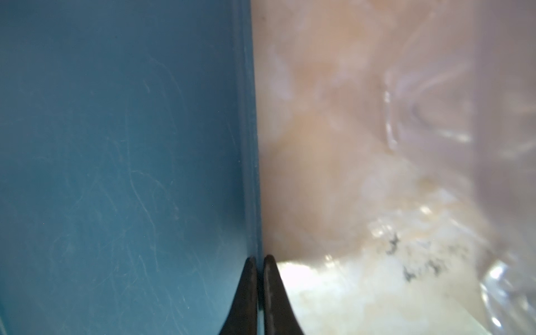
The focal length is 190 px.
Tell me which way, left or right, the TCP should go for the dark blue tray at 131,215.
left
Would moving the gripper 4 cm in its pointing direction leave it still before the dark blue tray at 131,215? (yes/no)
no
